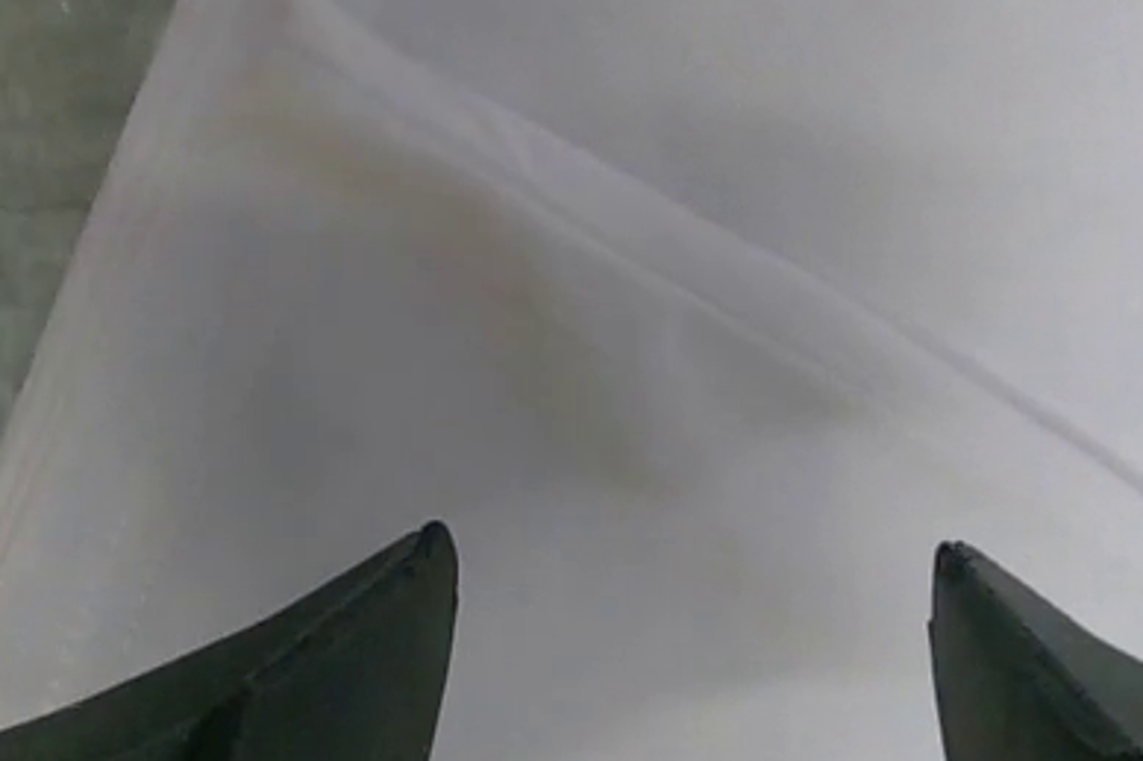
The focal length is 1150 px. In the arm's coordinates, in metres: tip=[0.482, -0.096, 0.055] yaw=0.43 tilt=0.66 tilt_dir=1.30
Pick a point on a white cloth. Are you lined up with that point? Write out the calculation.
White cloth: pixel (750, 157)
Where the gripper would land if it went straight down: (600, 465)
Error right in the picture ≈ 0.024 m
Error up in the picture ≈ 0.045 m
Picture right, in the arm's axes = (cos(yaw), sin(yaw)) = (cos(0.43), sin(0.43)) = (0.909, 0.417)
Picture up, in the arm's axes = (-sin(yaw), cos(yaw)) = (-0.417, 0.909)
Move = error right · picture right + error up · picture up = 0.024 · (0.909, 0.417) + 0.045 · (-0.417, 0.909) = (0.003, 0.051) m
Target = tip + move = (0.482, -0.096) + (0.003, 0.051) = (0.485, -0.045) m
Length of the move = √(0.003² + 0.051²) = 0.051 m
Lined up (within 0.02 m)? 0.051 ≥ 0.02, so no
